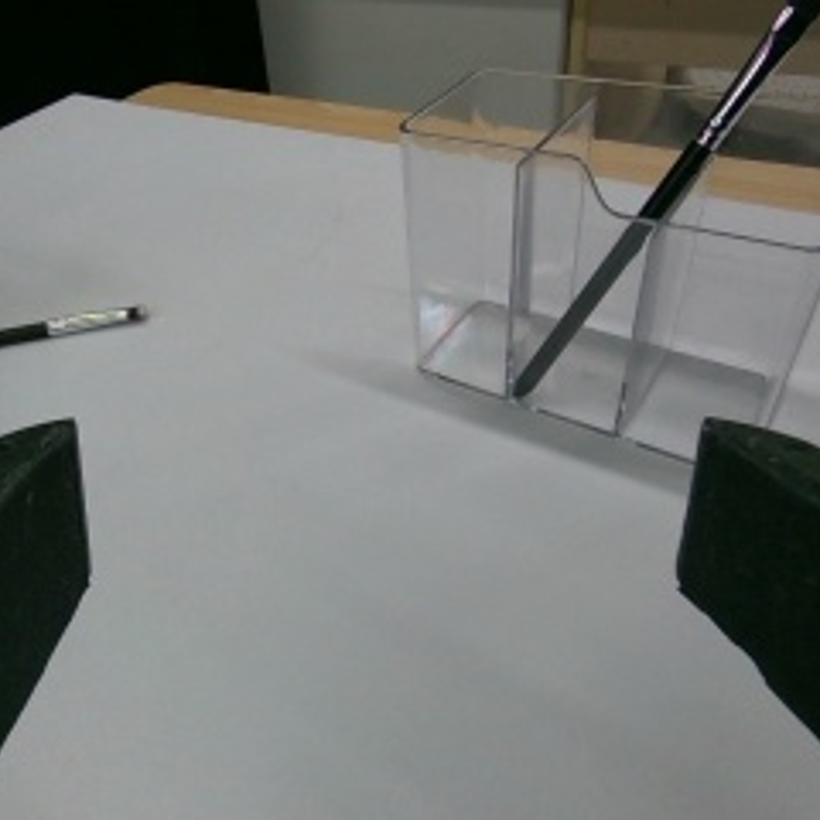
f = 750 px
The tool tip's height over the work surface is 4.5 inches.
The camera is 7.6 inches above the work surface.
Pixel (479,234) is 2.7 inches above the work surface.
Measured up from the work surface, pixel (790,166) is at 3.1 inches.
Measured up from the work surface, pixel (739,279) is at 2.9 inches.
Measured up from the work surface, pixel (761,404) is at 1.3 inches.
